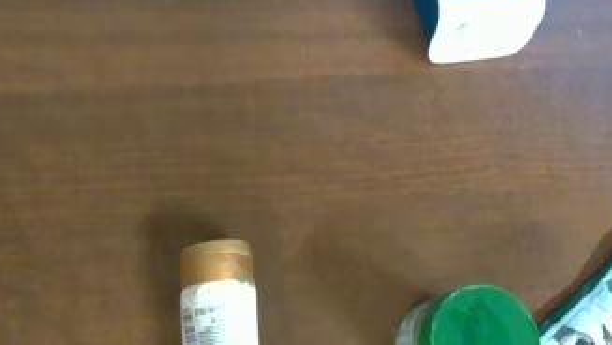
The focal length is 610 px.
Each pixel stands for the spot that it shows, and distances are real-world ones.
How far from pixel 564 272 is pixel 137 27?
1.262 feet

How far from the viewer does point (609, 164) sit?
501 mm

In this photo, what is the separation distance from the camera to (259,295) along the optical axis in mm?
426

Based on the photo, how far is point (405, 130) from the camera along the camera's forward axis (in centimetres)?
48.7

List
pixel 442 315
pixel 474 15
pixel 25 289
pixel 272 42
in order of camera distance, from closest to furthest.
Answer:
1. pixel 442 315
2. pixel 25 289
3. pixel 474 15
4. pixel 272 42

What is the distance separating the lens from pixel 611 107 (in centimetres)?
52.1

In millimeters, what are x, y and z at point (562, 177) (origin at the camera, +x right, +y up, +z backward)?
(207, -4, -491)

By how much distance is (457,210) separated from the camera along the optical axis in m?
0.469

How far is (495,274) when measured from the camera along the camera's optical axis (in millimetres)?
454

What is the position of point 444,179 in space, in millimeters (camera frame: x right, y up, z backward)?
(108, -5, -476)

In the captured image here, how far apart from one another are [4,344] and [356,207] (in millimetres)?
258

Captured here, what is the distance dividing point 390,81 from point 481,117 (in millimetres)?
81

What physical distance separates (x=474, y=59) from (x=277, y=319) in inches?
10.67

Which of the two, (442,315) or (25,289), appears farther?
(25,289)

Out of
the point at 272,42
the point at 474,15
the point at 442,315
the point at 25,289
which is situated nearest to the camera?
the point at 442,315

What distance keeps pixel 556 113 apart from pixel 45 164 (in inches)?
16.09

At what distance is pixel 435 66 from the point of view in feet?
1.680

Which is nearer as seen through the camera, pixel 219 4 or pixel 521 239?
pixel 521 239

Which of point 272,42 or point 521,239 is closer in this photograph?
point 521,239

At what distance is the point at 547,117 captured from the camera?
0.509m

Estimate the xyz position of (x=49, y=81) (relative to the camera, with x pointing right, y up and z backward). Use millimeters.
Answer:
(-196, 69, -461)

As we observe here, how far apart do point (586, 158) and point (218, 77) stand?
30.8cm

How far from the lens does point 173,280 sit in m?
0.422
